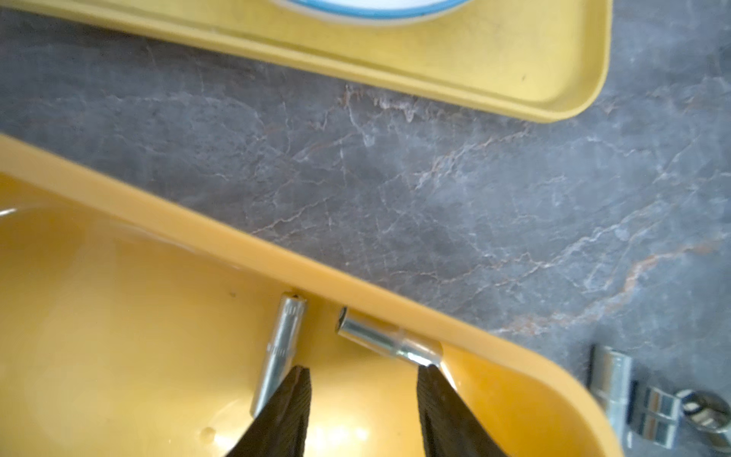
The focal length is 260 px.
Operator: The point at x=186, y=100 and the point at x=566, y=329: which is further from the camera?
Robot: the point at x=566, y=329
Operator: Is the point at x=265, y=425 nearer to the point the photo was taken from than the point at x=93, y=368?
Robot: yes
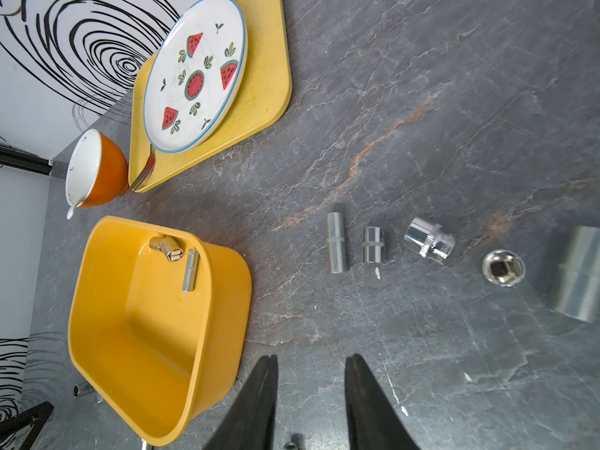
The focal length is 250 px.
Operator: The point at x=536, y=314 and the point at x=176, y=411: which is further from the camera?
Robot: the point at x=176, y=411
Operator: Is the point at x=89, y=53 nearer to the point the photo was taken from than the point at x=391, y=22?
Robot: no
